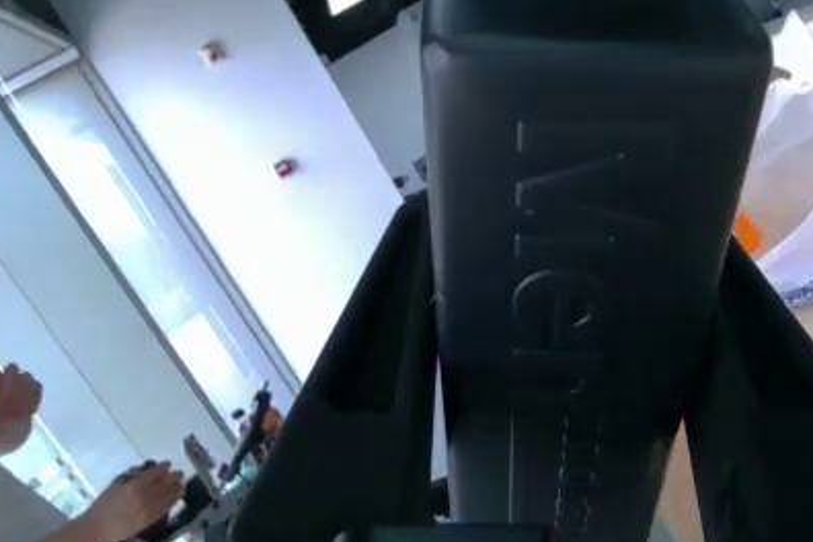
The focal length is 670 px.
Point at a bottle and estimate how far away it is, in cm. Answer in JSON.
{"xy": [598, 42], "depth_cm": 6.3}
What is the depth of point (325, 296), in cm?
407.1
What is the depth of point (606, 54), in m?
0.063
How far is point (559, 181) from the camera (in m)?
0.071
